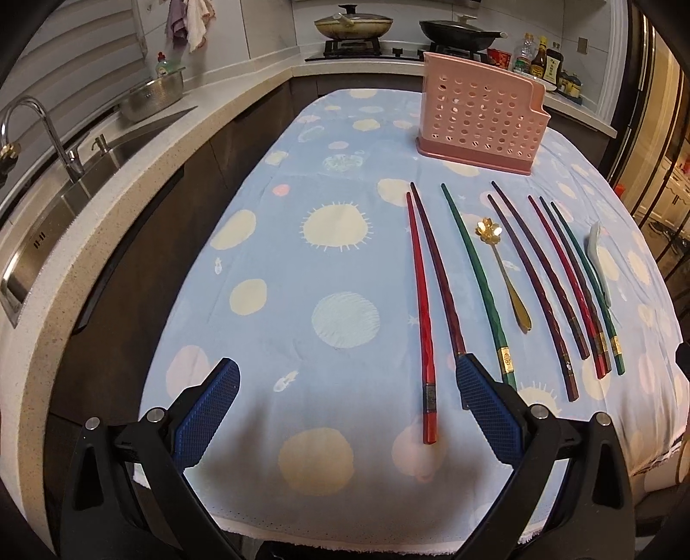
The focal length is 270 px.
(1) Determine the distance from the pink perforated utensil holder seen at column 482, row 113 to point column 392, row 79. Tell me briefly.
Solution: Estimated: 60.3 cm.
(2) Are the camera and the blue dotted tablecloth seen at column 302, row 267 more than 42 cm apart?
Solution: Nope
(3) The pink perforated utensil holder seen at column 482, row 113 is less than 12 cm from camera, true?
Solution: Nope
